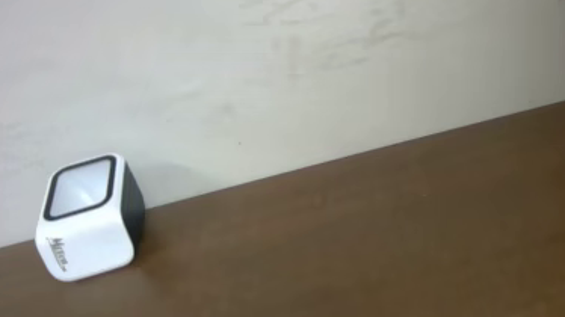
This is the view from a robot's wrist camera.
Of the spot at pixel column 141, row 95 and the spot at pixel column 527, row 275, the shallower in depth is the spot at pixel column 527, row 275.
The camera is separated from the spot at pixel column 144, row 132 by 24.8 inches.
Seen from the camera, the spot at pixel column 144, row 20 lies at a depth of 22.9 inches.
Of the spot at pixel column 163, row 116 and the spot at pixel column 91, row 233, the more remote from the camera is the spot at pixel column 163, row 116.
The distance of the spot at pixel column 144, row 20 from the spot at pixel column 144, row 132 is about 5.1 inches.
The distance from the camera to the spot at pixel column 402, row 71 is 23.3 inches.
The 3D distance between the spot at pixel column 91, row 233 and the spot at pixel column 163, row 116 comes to 6.6 inches.
